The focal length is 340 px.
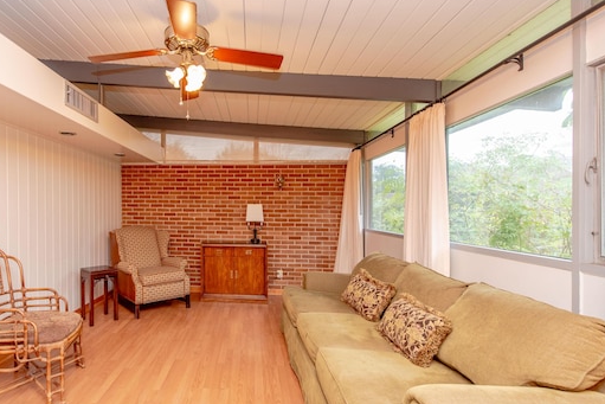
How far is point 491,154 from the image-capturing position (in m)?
2.63

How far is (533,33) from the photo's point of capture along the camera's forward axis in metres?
2.20

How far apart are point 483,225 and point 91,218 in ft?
14.9

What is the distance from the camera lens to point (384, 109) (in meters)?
4.23

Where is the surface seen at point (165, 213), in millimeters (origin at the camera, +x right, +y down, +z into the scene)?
(-2213, 187, 5455)

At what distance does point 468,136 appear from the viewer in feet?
9.66

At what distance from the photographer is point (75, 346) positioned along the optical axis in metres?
2.76

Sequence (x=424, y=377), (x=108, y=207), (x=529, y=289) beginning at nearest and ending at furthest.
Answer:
(x=424, y=377), (x=529, y=289), (x=108, y=207)

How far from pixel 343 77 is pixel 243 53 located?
54.8 inches

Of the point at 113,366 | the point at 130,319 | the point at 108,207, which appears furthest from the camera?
the point at 108,207

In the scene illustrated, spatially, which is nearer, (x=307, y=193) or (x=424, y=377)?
(x=424, y=377)

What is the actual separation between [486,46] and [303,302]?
2488 millimetres

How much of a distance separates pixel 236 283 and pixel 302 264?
116 centimetres

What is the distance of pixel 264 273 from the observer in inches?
192

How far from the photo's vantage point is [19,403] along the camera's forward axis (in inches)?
88.0

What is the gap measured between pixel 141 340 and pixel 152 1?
116 inches

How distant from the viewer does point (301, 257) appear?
5.52 meters

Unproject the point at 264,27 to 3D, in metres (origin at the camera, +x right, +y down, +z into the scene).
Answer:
(-0.26, -1.19, 2.32)

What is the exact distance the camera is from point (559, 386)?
1.35 m

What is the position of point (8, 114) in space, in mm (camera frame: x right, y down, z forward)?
(-2314, -691, 2617)

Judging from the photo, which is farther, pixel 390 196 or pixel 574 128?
pixel 390 196

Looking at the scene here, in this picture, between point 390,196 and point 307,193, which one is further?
point 307,193

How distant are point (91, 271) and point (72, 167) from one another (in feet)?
4.19
